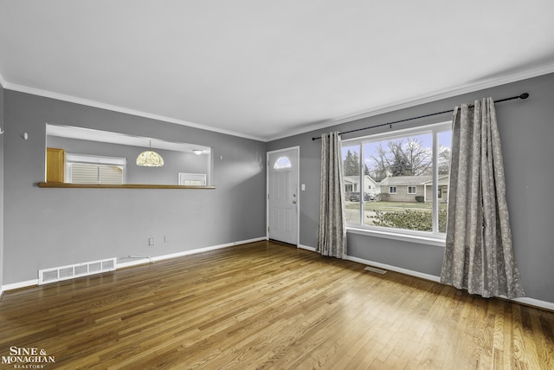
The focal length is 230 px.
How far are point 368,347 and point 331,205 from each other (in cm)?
256

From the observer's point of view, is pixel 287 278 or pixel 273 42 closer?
pixel 273 42

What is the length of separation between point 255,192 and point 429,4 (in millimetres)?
4421

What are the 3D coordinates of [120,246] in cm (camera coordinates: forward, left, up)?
(362, 246, -97)

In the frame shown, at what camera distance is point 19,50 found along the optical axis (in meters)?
2.14

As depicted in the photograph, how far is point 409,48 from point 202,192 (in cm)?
392

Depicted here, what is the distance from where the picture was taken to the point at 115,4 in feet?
5.22

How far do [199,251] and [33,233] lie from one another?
2.33 m

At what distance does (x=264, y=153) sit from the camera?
5684 mm

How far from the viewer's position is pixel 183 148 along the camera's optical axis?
6043mm

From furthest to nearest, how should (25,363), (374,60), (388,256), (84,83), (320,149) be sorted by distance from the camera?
1. (320,149)
2. (388,256)
3. (84,83)
4. (374,60)
5. (25,363)

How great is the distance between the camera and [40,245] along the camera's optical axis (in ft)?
9.89

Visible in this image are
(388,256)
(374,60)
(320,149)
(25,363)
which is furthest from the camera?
(320,149)

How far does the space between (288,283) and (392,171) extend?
2373mm

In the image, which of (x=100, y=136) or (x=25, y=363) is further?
(x=100, y=136)

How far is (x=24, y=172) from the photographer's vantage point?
292cm

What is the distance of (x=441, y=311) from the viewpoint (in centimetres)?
235

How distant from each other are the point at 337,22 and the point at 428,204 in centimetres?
274

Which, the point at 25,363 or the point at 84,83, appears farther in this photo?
the point at 84,83

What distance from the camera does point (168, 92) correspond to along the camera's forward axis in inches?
120

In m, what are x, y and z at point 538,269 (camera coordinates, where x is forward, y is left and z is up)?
(2.42, -2.75, -0.88)

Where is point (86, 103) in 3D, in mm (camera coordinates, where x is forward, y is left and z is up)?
(3318, 2737, 1172)

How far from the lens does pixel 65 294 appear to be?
107 inches
